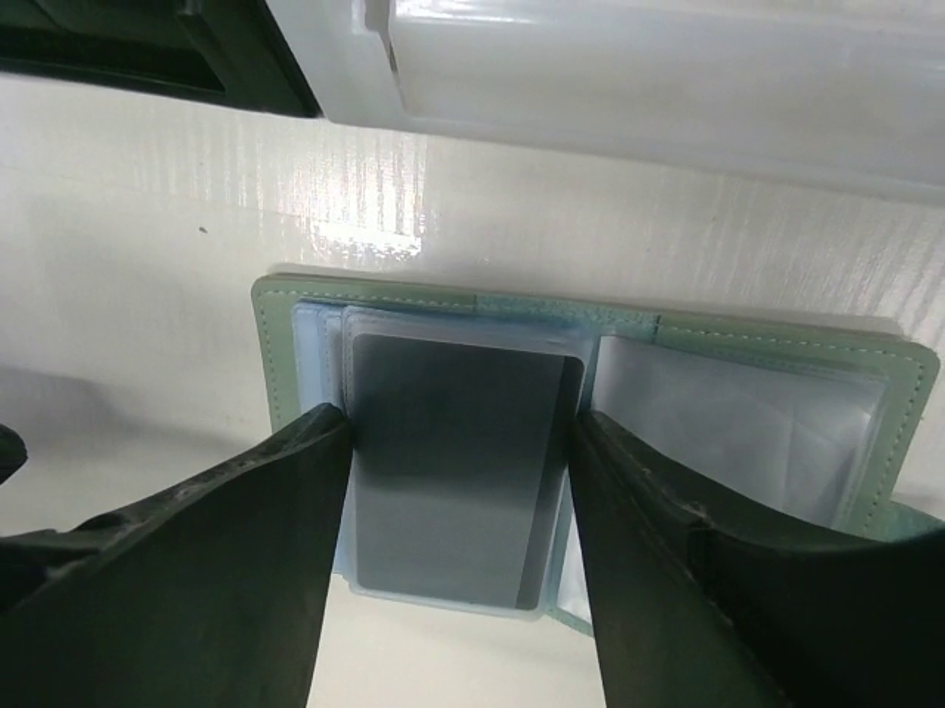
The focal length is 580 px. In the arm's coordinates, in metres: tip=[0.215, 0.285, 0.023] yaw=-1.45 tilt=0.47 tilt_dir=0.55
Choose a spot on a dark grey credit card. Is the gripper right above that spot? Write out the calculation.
Dark grey credit card: pixel (458, 457)
Spot straight below the gripper: (459, 422)
Offset right in the image ~ 0.001 m
Offset up in the image ~ -0.008 m
Image right, in the arm's axes = (cos(yaw), sin(yaw)) = (cos(-1.45), sin(-1.45)) = (0.121, -0.993)
Image up, in the arm's axes = (-sin(yaw), cos(yaw)) = (0.993, 0.121)
Move = offset right * image right + offset up * image up = 0.001 * (0.121, -0.993) + (-0.008) * (0.993, 0.121) = (-0.008, -0.002) m
Target = tip + move = (0.215, 0.285) + (-0.008, -0.002) = (0.207, 0.283) m
Distance to move = sqrt((-0.008)**2 + (-0.002)**2) = 0.008 m
Lined up (within 0.02 m)? 0.008 < 0.02, so yes
